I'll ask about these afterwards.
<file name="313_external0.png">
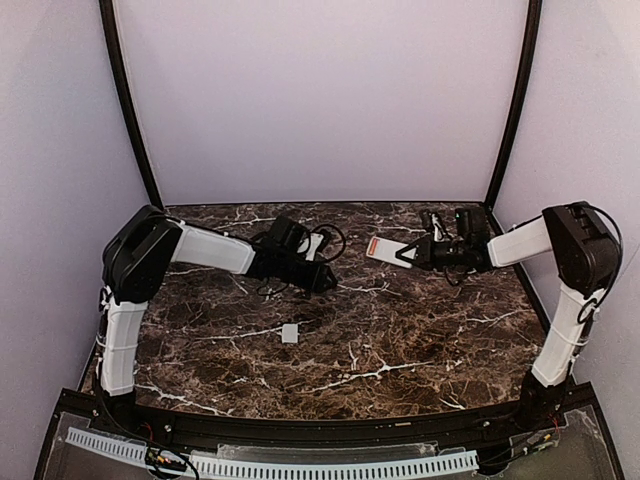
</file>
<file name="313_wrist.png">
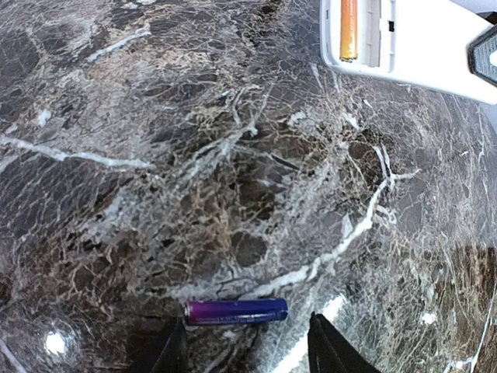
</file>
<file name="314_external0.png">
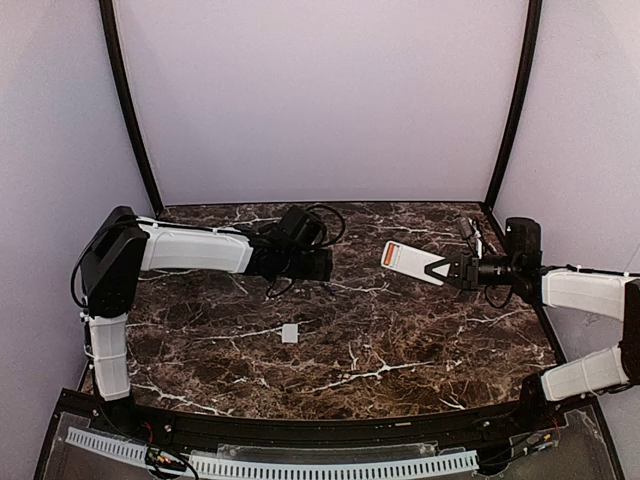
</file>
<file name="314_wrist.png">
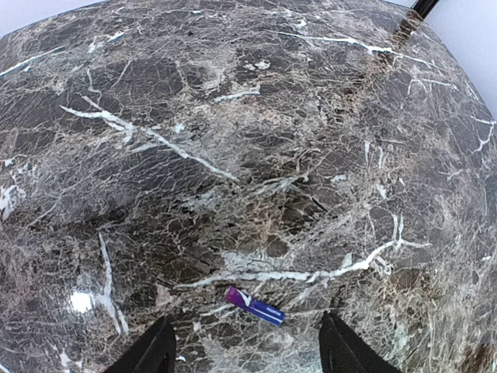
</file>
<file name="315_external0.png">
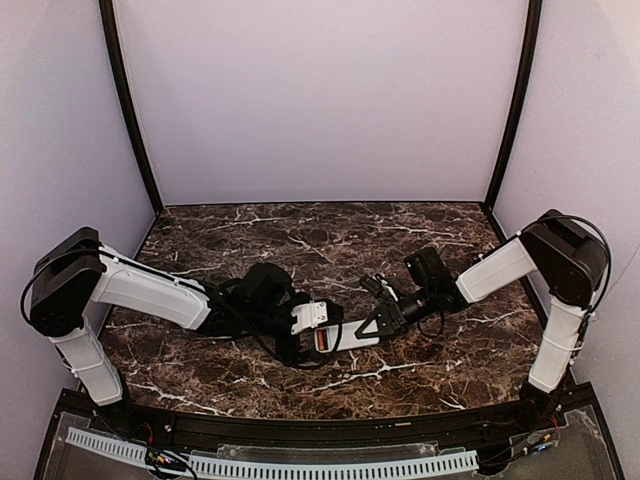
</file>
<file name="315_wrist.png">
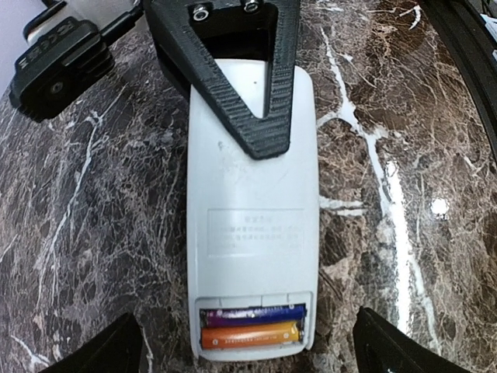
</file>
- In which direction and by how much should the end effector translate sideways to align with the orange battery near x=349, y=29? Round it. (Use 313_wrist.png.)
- Approximately 5 cm to the right.
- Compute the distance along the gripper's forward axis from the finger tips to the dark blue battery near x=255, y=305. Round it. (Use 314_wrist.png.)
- I'd say 6 cm.
